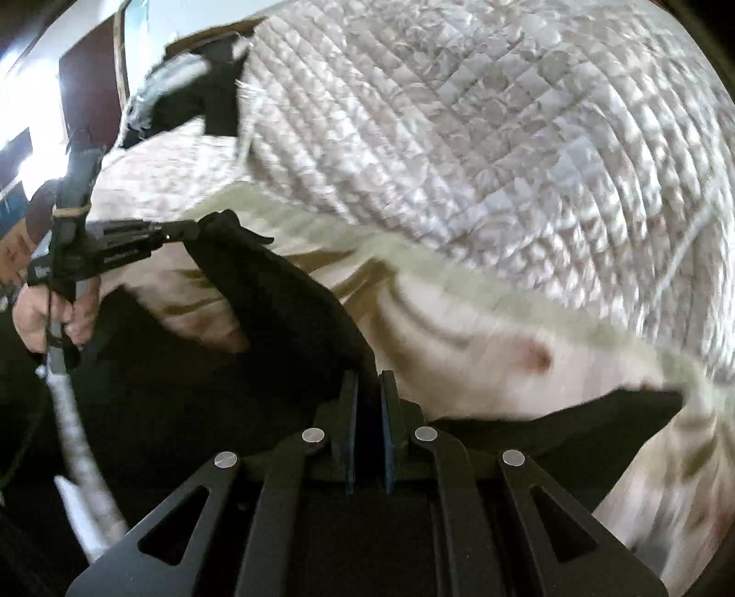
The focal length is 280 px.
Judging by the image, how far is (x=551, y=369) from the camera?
0.242 metres

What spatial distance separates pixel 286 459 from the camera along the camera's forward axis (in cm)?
6.6

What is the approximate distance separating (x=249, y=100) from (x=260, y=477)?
0.620 metres

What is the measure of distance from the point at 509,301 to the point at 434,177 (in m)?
0.200

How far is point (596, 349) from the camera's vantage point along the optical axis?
24.5 cm

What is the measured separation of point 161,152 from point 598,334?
761 mm

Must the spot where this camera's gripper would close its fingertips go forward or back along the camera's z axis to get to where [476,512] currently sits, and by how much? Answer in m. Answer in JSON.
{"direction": "back", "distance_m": 0.083}

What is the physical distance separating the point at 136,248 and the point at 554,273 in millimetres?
474

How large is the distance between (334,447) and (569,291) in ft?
1.314

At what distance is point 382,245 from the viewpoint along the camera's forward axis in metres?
0.375

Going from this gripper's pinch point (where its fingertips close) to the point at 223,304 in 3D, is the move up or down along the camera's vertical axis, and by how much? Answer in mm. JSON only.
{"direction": "up", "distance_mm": 42}

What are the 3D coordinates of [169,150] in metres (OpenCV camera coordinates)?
(-0.377, -0.305, 0.384)

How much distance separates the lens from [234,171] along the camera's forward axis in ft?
1.641

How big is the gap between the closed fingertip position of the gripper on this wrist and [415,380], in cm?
13.0

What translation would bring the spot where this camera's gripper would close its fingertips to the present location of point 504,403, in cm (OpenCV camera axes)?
(12.5, 5.0, 9.5)

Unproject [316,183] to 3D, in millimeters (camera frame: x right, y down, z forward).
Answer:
(-85, -219, 455)

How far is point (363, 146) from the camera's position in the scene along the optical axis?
0.390 m

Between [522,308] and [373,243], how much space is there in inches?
8.38

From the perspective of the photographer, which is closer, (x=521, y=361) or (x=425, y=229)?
(x=521, y=361)

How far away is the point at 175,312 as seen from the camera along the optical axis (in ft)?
1.013

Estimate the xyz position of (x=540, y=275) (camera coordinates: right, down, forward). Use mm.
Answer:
(250, -47, 346)

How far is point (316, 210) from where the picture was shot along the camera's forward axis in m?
0.480

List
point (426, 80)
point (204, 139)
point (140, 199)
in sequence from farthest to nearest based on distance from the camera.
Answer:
point (204, 139) > point (140, 199) > point (426, 80)

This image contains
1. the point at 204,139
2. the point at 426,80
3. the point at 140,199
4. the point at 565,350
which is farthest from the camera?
the point at 204,139

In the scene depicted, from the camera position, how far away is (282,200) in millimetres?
499

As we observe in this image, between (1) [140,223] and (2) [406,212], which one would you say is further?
(2) [406,212]

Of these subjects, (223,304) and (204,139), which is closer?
(223,304)
